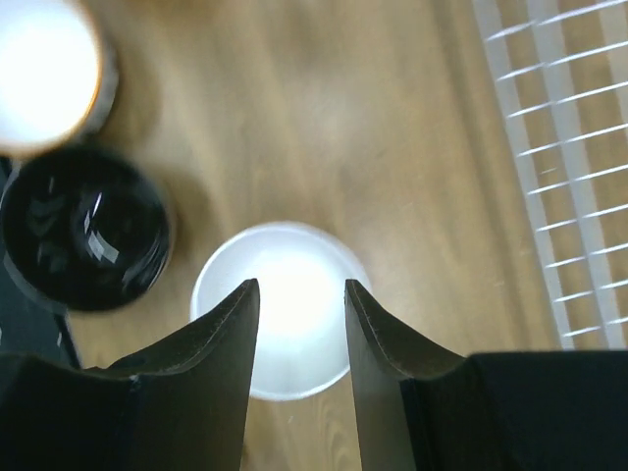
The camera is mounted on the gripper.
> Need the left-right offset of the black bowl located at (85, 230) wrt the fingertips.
left: 0.17 metres
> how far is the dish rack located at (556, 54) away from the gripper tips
0.29 metres
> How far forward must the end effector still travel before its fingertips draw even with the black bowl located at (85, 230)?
0.11 metres
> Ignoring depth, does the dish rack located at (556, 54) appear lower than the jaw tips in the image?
no
